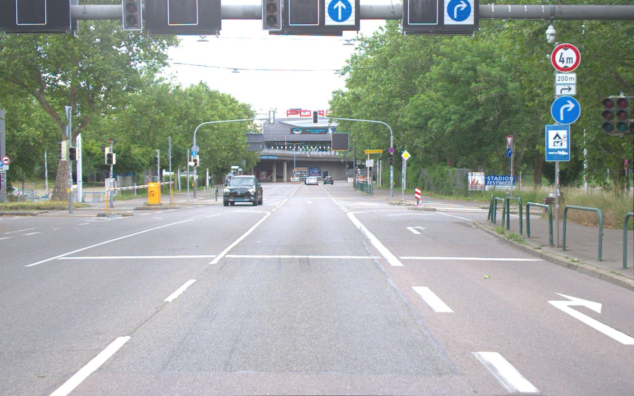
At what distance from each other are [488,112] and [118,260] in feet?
186

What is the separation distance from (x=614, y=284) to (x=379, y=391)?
9.74m

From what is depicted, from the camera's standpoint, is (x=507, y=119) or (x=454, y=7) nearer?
(x=454, y=7)

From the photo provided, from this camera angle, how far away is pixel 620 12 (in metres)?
27.0

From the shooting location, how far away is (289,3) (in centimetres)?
2661

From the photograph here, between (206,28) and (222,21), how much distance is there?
0.41 meters

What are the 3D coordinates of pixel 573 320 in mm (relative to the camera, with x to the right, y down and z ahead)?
(2863, 1389, 12529)

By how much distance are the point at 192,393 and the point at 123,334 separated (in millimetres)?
3165

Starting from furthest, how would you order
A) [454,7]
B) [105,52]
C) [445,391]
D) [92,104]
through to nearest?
[92,104]
[105,52]
[454,7]
[445,391]

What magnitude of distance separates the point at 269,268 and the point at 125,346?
898 centimetres

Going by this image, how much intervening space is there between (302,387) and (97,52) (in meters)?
49.5

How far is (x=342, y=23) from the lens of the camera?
2665cm

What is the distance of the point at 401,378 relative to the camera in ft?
28.4

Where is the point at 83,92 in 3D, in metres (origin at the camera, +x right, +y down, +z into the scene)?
(-12.43, -5.39, 60.64)

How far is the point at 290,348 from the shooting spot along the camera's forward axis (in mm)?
9969

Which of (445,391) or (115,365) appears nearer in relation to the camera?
(445,391)

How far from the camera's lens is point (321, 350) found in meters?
9.99

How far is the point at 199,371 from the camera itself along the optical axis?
8883 millimetres

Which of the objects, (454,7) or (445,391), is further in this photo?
(454,7)

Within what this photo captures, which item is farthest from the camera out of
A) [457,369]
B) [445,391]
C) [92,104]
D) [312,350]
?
[92,104]

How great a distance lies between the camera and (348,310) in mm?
12975

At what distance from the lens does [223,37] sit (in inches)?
1089

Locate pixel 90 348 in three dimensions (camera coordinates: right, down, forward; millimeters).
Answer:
(-1964, 1346, 9918)
